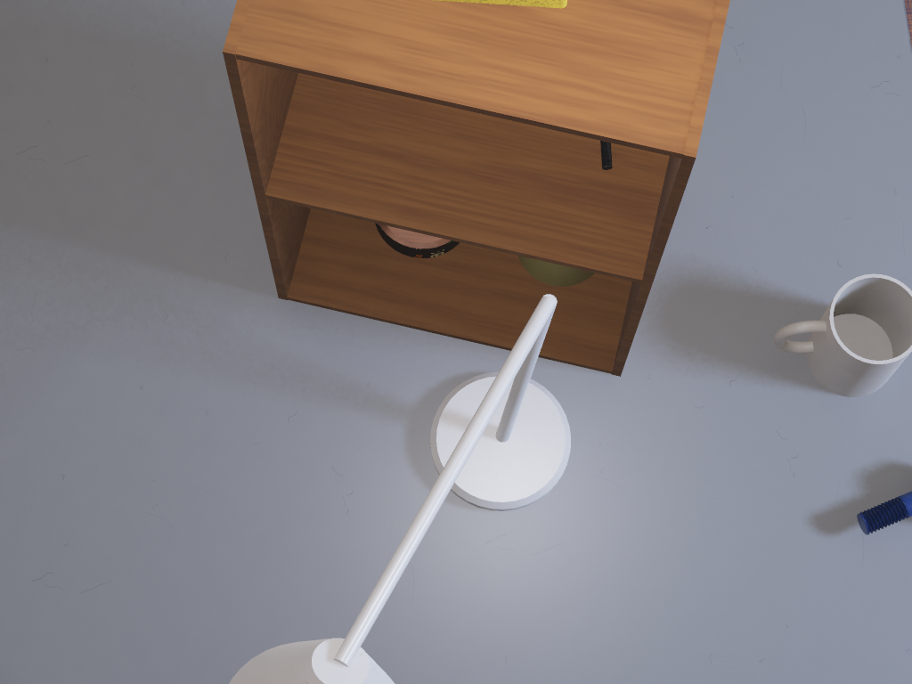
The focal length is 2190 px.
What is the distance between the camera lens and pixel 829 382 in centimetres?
183.6

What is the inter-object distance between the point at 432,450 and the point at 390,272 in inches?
6.34

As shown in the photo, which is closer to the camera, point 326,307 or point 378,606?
point 378,606

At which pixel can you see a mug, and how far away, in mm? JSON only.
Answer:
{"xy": [863, 329], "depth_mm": 1865}

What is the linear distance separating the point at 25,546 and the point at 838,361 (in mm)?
685

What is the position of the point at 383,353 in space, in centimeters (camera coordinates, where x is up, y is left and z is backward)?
(-0.9, 6.2, -185.8)

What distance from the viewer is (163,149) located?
6.245 ft

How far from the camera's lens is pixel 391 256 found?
1.872 m

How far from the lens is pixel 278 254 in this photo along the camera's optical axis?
174.7 centimetres

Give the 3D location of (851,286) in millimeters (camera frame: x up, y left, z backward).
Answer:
(45, -321, -1776)

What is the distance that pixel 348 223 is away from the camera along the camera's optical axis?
6.166 ft

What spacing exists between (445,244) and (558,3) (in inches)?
20.17

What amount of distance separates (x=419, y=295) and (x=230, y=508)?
241 mm

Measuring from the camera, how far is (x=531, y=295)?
1.865 m

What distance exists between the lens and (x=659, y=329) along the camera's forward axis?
6.124ft

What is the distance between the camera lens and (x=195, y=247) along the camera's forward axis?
1880mm

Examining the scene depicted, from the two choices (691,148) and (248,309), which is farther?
(248,309)

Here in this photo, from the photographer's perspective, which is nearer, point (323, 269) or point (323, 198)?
point (323, 198)
